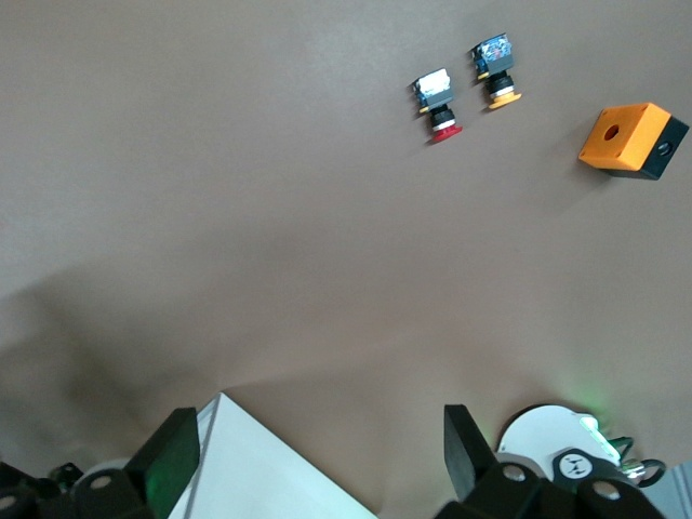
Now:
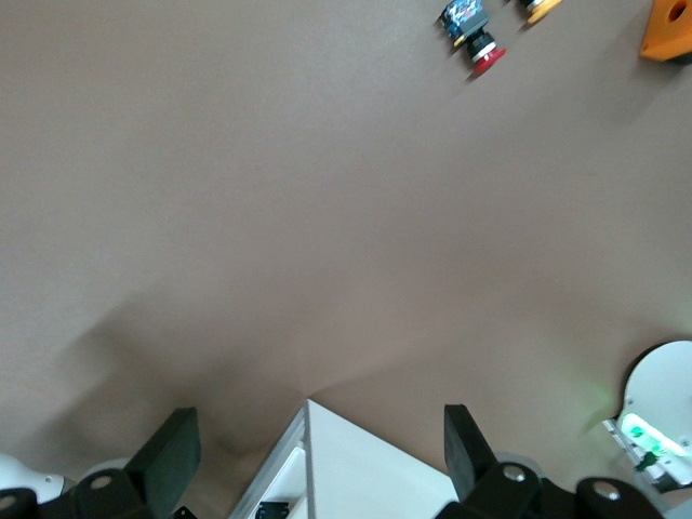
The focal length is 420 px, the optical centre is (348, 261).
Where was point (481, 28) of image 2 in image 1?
[445, 104]
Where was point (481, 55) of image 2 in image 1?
[440, 128]
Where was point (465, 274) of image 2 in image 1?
[386, 311]
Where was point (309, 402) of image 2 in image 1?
[222, 395]
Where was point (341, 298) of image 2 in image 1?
[269, 310]
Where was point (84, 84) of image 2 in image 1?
[65, 63]
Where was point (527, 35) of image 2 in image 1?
[485, 118]
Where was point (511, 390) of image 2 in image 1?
[404, 419]
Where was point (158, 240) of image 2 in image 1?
[109, 223]
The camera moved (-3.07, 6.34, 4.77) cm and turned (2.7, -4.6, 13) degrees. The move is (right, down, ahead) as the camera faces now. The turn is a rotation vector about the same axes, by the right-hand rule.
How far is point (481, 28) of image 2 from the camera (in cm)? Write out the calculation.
In image 1: (445, 104)
Lens distortion: small
Without the rotation = (445, 104) rotated by (-2.7, 4.6, -13) degrees = (443, 102)
Shift in y = 102 - 28 = 74 px
Pixels from centre = 102 - 261 = -159 px
Depth = (focal length * move down - pixels from centre * move ahead) / shift = (420 * 6.34 - (-159) * 4.77) / 74 = (2662.8 - (-758.43)) / 74 = 3421.23 / 74 = 46.2 cm
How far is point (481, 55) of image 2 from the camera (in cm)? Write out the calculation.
In image 1: (440, 128)
Lens distortion: small
Without the rotation = (440, 128) rotated by (-2.7, 4.6, -13) degrees = (444, 126)
Shift in y = 126 - 55 = 71 px
Pixels from centre = 126 - 261 = -135 px
Depth = (focal length * move down - pixels from centre * move ahead) / shift = (420 * 6.34 - (-135) * 4.77) / 71 = (2662.8 - (-643.95)) / 71 = 3306.75 / 71 = 46.6 cm
